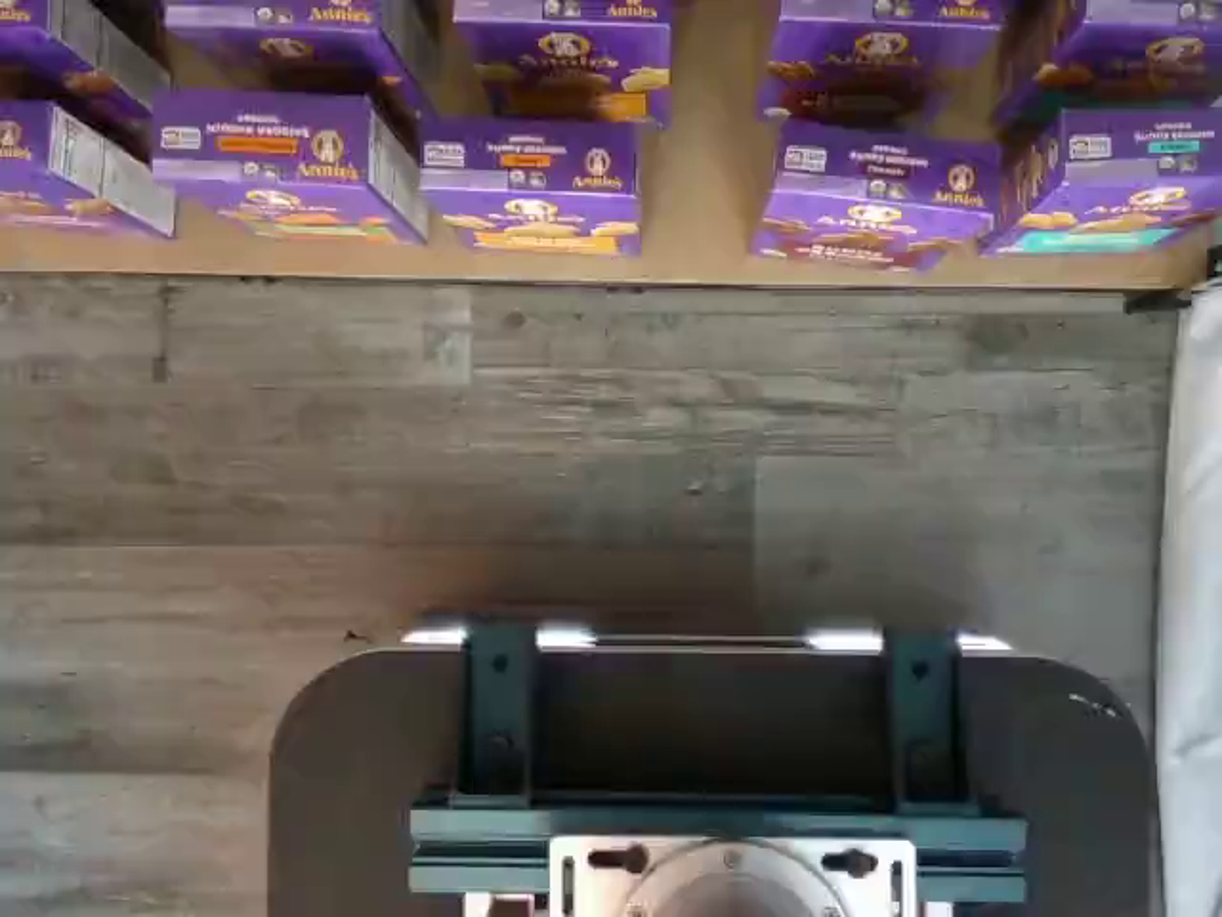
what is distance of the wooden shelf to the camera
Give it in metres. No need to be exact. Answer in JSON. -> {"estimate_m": 0.92}
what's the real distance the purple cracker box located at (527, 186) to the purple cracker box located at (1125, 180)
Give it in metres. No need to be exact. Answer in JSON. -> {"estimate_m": 0.37}
